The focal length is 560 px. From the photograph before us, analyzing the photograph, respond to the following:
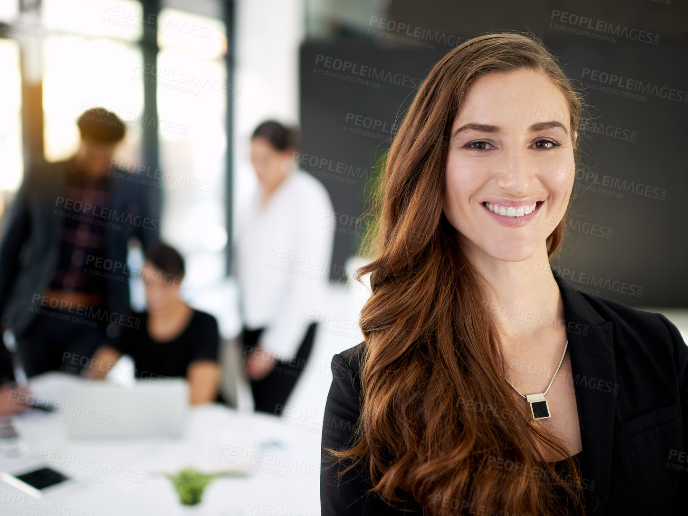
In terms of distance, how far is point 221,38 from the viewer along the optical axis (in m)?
7.08

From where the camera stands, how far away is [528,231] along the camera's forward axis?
130 centimetres

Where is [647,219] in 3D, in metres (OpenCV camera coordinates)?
(3.26, -0.41, 5.97)

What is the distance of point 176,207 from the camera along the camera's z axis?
728 centimetres

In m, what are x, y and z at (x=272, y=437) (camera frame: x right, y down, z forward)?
(-0.31, 0.78, 2.44)

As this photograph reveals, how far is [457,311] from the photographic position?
1398 mm

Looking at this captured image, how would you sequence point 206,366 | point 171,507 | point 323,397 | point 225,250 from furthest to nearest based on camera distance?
point 225,250 > point 323,397 > point 206,366 > point 171,507

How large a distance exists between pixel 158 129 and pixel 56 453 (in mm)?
4926

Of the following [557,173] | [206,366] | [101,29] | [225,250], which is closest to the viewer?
[557,173]

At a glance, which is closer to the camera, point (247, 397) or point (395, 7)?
point (247, 397)

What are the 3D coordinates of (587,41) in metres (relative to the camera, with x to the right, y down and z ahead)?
(2.48, -2.21, 5.70)

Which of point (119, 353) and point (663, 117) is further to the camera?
point (663, 117)

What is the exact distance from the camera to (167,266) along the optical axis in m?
3.25

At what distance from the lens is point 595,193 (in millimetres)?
5973

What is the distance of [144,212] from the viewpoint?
3.72 m

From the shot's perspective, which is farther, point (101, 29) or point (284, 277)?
point (101, 29)

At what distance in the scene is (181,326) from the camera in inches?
127

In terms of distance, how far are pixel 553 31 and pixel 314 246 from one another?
3929mm

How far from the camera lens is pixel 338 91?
6876 millimetres

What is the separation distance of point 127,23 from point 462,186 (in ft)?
18.9

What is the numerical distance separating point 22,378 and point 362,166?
4.44 m

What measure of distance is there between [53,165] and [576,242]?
16.6ft

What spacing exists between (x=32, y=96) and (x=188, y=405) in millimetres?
3803
